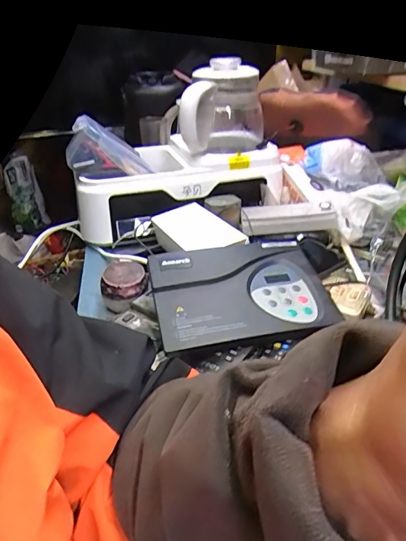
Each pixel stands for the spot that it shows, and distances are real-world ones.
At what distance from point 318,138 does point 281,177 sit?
0.094m

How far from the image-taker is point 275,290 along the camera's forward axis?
49.4 cm

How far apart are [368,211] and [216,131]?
29.4 cm

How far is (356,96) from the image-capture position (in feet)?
1.902

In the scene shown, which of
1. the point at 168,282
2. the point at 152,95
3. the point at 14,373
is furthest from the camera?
the point at 152,95

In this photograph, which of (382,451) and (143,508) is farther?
(143,508)

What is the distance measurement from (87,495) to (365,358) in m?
0.204

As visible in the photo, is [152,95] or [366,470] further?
[152,95]

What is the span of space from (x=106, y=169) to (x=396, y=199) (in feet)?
1.497

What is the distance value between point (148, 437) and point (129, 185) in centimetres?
52.4

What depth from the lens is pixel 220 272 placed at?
0.509 m

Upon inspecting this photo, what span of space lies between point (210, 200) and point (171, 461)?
562 millimetres

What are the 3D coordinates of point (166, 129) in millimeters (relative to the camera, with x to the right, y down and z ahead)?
(-85, -329, 992)

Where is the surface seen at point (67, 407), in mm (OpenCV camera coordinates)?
(-77, 78, 242)

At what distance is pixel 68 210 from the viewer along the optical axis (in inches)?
74.17

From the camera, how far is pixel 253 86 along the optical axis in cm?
66.6

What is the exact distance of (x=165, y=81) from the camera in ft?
3.447

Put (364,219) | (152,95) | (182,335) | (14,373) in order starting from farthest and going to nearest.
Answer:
1. (152,95)
2. (364,219)
3. (182,335)
4. (14,373)

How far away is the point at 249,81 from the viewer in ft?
2.207

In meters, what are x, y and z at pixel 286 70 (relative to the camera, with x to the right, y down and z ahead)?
(0.192, -0.460, 0.982)

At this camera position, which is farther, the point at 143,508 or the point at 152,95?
the point at 152,95

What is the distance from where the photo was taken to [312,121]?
704mm

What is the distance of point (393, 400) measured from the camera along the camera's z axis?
10.2 centimetres
